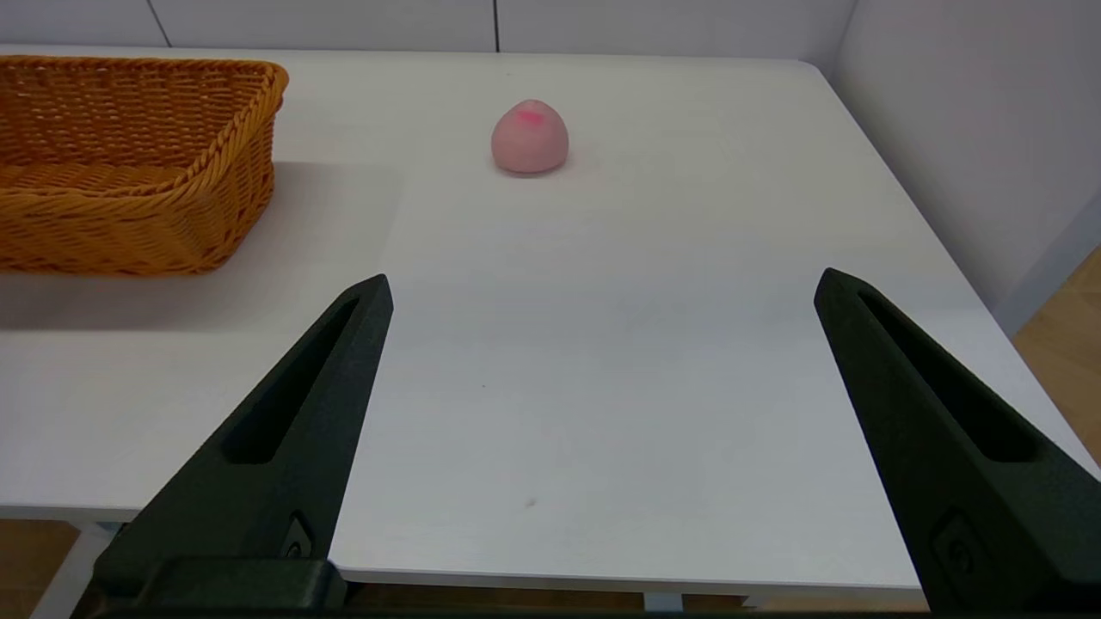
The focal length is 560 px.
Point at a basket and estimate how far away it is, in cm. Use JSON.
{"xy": [129, 163], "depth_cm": 47.3}
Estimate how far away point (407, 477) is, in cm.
27.3
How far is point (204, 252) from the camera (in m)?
0.372
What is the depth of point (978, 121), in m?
0.416
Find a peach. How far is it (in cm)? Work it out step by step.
Location: (531, 138)
Endpoints: (490, 144), (567, 131)
Apparent size = √((567 − 490)² + (144 − 131)²) = 78 px
Real size ≈ 6.5 cm
Depth = focal length × real size / apparent size = 560 × 6.5 / 78 = 46.7 cm
